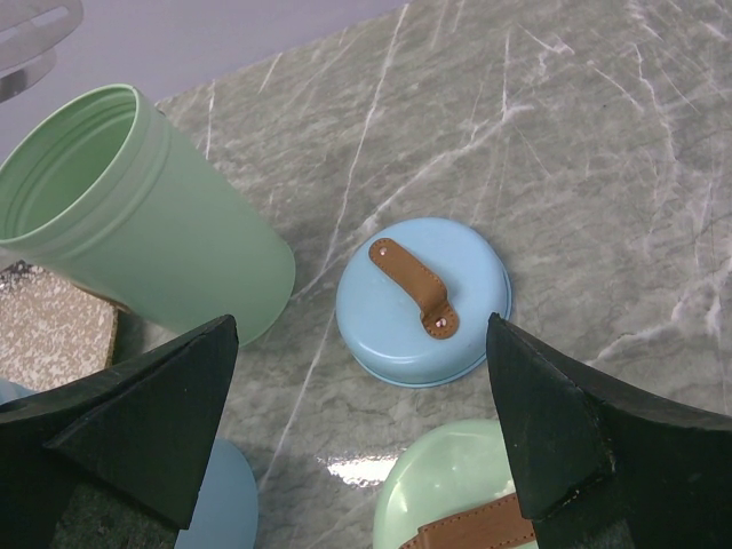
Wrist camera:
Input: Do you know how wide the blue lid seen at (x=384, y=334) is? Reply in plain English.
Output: The blue lid seen at (x=384, y=334) has a width of 10.2 centimeters.
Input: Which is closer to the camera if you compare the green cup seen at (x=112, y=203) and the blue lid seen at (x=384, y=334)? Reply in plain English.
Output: Comparing the green cup seen at (x=112, y=203) with the blue lid seen at (x=384, y=334), the nearer to the camera is the green cup.
